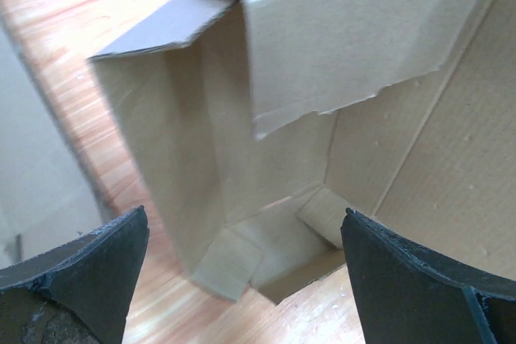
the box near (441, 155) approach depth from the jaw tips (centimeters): 4.3
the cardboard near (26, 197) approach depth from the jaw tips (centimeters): 5.5
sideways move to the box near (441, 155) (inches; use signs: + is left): -4.2
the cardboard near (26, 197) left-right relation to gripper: left
